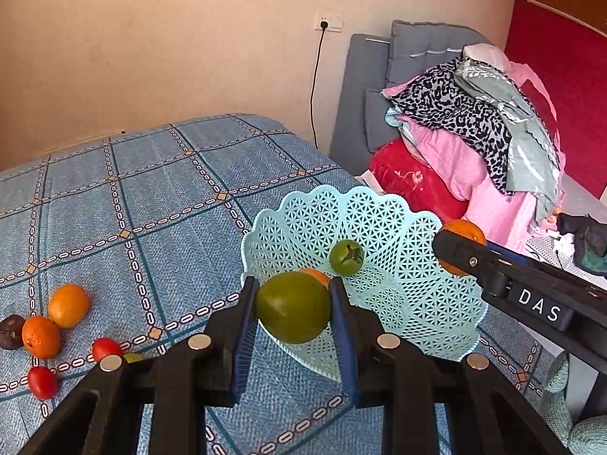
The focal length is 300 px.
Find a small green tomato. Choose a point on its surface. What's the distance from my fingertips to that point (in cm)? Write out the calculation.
Where the fingertips would meet: at (291, 289), depth ~ 13.1 cm
Small green tomato: at (345, 257), depth ~ 26.1 cm
Forward = object depth - fingertip depth = 26.1 - 13.1 = 13.0 cm
Right of the fingertips ~ 4.9 cm
Down from the fingertips ~ 0.6 cm
Straight-line distance = sqrt(forward**2 + right**2 + down**2) = sqrt(13.0**2 + 4.9**2 + 0.6**2) = 13.9 cm
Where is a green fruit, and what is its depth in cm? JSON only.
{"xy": [292, 307], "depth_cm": 10.2}
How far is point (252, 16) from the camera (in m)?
1.02
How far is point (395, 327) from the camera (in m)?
0.24
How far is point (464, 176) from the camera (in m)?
1.08
